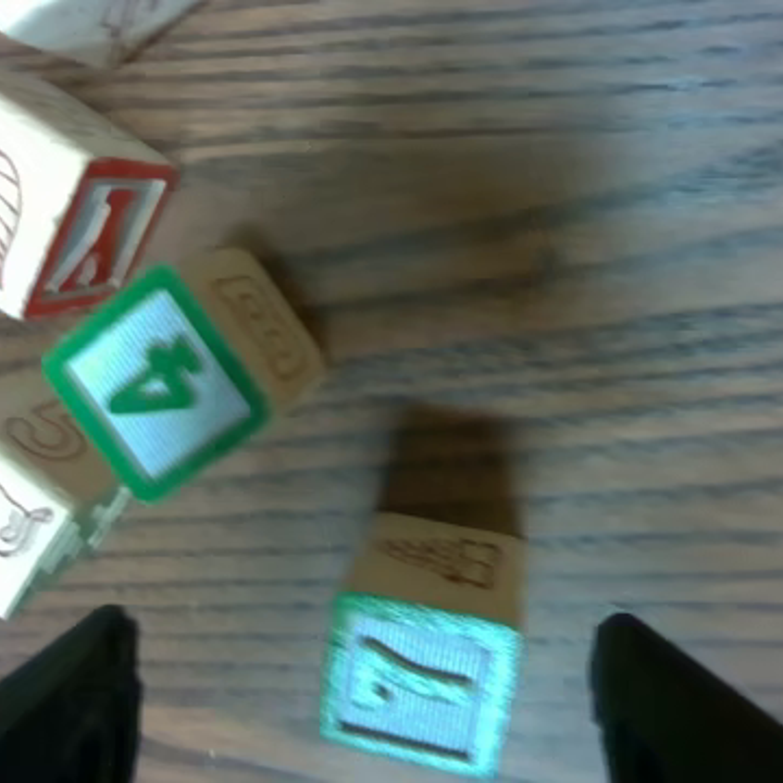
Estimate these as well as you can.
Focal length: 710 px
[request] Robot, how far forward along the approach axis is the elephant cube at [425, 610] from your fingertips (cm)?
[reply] 1.2 cm
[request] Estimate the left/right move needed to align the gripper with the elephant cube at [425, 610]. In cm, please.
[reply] right by 0.7 cm
